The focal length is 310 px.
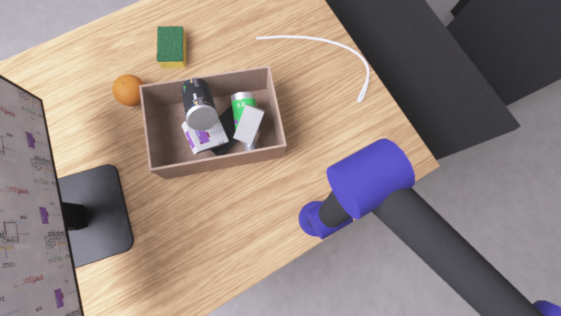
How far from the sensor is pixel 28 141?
0.60 meters

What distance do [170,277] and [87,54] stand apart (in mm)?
627

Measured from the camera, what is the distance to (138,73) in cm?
84.0

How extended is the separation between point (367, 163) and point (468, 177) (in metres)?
1.54

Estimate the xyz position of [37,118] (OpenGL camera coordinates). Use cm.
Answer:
(-50.8, 8.2, -65.2)

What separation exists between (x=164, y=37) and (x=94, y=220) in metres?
0.49

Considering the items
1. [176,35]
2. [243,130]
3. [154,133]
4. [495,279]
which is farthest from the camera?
[176,35]

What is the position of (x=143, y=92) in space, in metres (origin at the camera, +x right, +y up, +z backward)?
(-0.312, 0.149, -0.709)

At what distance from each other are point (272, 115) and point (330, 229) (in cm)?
36.5

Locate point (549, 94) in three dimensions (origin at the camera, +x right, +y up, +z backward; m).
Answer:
(1.486, 0.348, -1.726)

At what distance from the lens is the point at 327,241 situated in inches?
58.17

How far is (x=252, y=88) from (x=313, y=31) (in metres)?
0.26

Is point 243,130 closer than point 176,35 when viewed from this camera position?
Yes

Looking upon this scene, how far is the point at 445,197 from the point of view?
1561 mm

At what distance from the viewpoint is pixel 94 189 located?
75.7 centimetres

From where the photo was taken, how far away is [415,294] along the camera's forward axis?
1.45m

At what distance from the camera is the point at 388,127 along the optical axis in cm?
85.1

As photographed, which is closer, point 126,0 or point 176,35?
point 176,35

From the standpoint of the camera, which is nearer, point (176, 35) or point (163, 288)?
point (163, 288)

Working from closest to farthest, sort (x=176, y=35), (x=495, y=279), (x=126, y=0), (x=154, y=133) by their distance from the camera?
(x=495, y=279) < (x=154, y=133) < (x=176, y=35) < (x=126, y=0)

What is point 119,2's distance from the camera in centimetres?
168.2

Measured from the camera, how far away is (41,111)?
2.217 feet

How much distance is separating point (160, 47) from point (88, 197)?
0.42m
